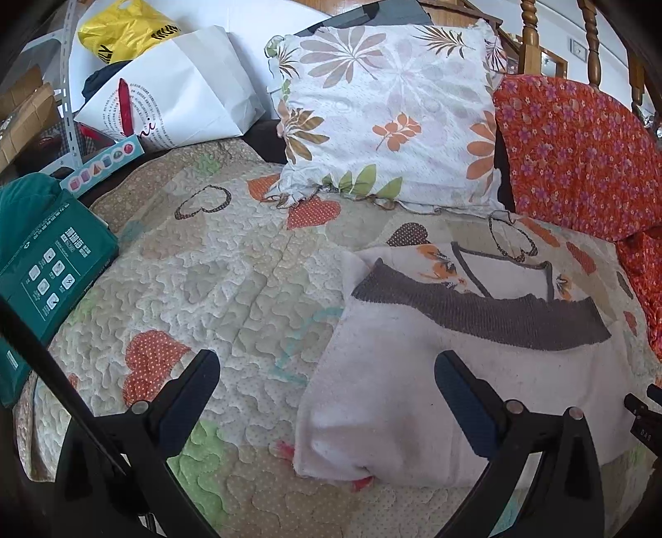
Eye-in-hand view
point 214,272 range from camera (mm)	291
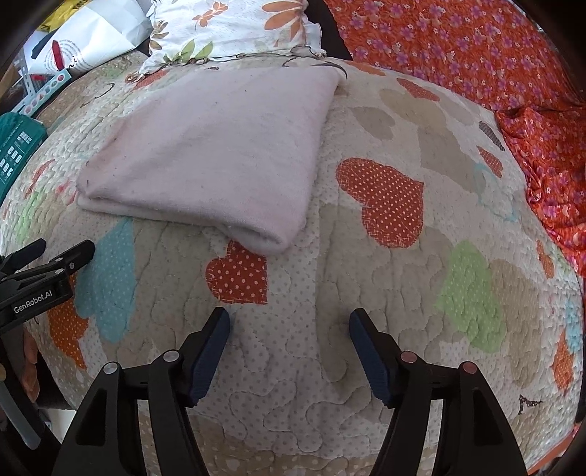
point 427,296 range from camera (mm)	129
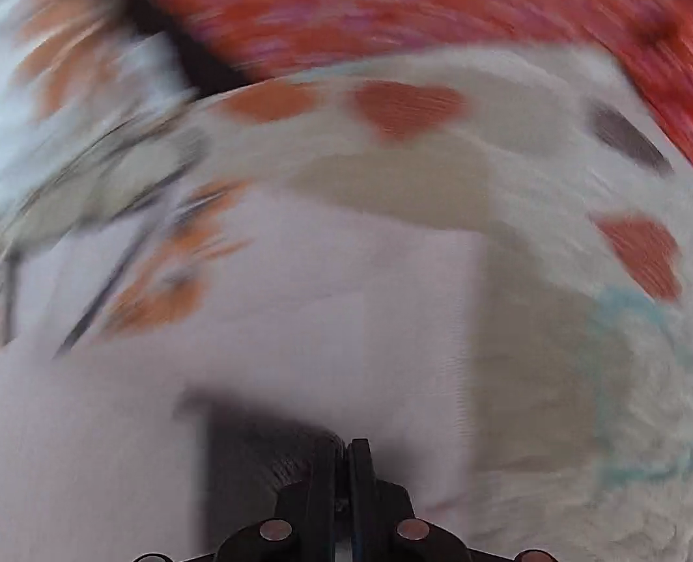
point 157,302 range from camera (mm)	185
